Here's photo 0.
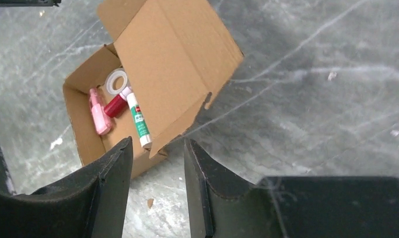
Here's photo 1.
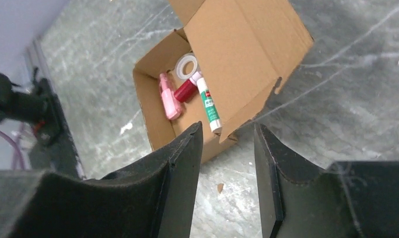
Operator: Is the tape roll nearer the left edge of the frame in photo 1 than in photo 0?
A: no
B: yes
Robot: A
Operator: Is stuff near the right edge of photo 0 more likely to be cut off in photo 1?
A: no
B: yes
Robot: B
